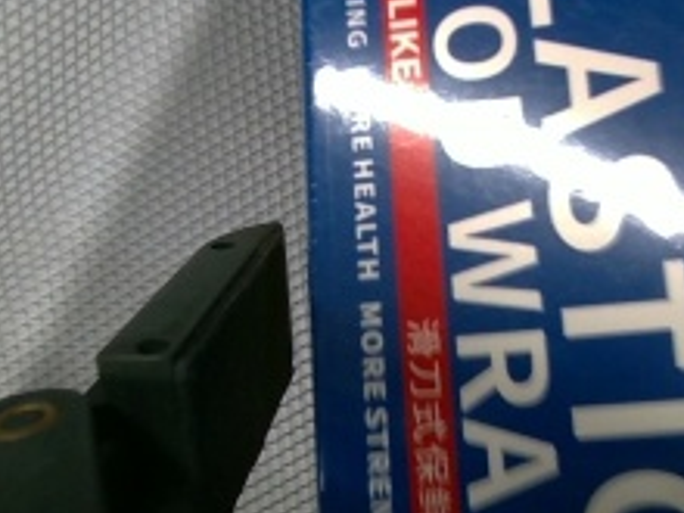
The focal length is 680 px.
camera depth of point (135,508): 7.7cm
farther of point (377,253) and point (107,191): point (107,191)
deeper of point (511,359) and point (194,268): point (194,268)
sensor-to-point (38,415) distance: 7.3cm
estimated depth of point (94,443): 6.8cm
